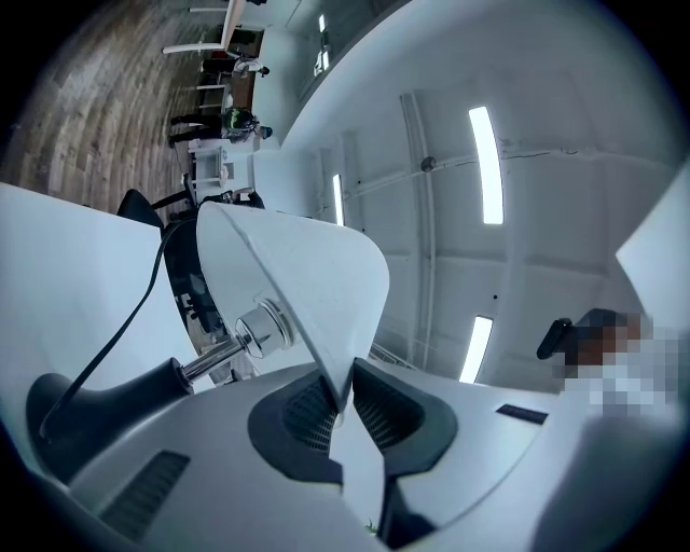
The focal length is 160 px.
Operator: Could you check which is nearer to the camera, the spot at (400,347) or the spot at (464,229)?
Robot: The spot at (464,229).
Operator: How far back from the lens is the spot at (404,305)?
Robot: 2.97 metres.
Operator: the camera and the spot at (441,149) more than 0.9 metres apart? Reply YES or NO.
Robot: YES.
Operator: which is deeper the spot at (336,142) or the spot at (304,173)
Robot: The spot at (304,173).
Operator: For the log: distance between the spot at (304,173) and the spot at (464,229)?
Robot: 3.75 metres.
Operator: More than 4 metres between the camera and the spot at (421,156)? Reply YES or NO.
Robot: NO.
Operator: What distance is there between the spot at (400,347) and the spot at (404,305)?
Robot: 1.00 metres.
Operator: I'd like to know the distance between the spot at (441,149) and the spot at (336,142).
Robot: 2.33 metres.
